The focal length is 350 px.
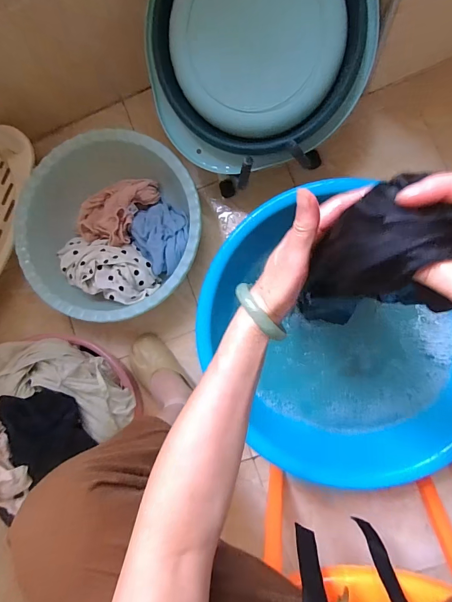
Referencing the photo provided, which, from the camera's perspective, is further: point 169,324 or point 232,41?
point 169,324

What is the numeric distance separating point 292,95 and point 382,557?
2.297 feet

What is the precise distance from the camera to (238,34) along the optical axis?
0.531 meters

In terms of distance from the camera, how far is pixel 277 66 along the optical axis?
0.536 meters

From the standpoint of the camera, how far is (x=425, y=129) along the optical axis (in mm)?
705

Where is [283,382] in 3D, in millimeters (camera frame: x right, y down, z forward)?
(115, 162, 696)

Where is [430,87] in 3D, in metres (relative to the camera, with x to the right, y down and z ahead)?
(0.424, -0.444, 0.685)

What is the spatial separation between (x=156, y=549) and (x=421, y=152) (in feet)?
2.654

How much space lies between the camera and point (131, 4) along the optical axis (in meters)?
0.615

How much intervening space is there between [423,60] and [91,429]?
0.992 metres

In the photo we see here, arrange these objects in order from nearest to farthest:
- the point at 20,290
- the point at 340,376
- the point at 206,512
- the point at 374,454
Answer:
the point at 206,512 < the point at 374,454 < the point at 340,376 < the point at 20,290

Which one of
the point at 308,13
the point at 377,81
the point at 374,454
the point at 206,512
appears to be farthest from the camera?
the point at 377,81

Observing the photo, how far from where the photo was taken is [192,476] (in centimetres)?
29.3

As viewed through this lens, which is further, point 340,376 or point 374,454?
point 340,376

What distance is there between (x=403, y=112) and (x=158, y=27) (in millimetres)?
521

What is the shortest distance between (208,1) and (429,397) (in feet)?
2.508

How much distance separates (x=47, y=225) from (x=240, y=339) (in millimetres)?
631

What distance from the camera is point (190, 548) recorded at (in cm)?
28.6

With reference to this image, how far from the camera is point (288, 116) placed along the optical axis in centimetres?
55.8

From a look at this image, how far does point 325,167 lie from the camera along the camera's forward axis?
0.755 m

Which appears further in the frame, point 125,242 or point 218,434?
point 125,242

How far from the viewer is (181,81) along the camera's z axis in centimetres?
57.7

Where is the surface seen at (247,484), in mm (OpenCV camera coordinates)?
(47, 385, 749)
